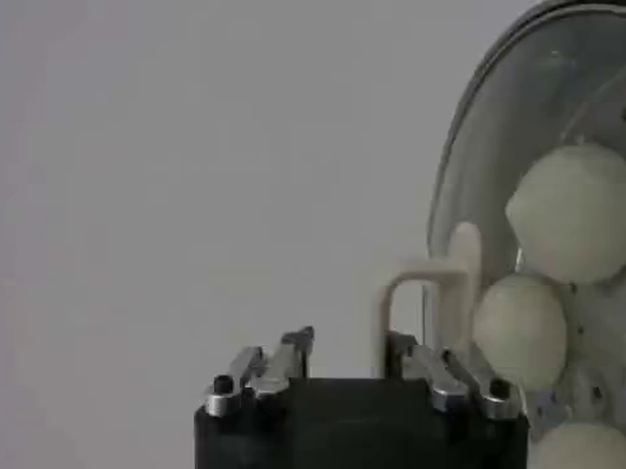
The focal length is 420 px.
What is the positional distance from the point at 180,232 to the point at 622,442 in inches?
18.03

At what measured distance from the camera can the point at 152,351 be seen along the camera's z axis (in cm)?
53.4

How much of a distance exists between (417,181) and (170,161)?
0.973 ft

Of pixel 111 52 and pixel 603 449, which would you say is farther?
pixel 111 52

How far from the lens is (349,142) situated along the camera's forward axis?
49.7 cm

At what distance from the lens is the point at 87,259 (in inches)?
20.64

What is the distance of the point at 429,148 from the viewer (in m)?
0.495

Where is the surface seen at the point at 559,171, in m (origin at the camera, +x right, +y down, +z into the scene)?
(0.123, -0.032, 0.205)

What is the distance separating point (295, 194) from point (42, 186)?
30.4cm

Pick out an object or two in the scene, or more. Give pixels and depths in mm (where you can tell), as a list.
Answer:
- baozi (574, 210): 200 mm
- clear glass lid (497, 129)

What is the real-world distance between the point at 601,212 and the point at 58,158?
21.60 inches

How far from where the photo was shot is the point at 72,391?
0.540m

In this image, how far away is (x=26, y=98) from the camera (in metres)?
0.504

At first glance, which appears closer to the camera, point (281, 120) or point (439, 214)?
point (439, 214)

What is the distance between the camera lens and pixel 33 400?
0.543 metres

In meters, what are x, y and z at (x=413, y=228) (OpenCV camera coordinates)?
(0.123, -0.007, 0.508)

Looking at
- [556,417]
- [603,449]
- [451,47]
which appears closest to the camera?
[603,449]

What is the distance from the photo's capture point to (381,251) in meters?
0.512
